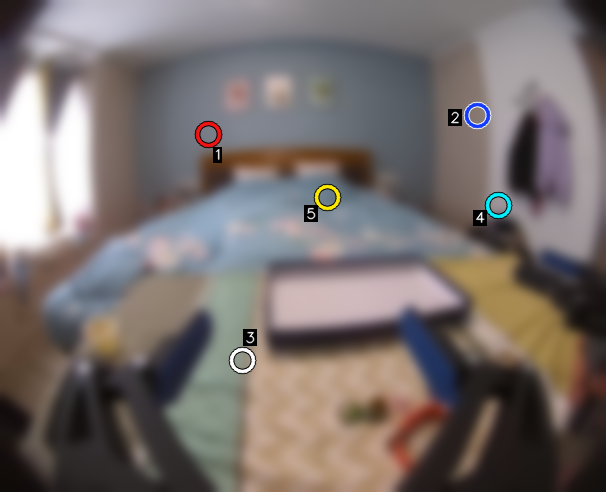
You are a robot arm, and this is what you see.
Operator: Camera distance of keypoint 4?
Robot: Roughly 149 cm.
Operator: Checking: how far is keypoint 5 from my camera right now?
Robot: Roughly 181 cm.
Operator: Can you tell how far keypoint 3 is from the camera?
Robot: Roughly 23 cm.
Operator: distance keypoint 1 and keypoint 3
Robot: Roughly 259 cm.
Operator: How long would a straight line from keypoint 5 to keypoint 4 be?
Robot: Roughly 153 cm.
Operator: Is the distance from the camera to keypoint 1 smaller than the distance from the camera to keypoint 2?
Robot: No.
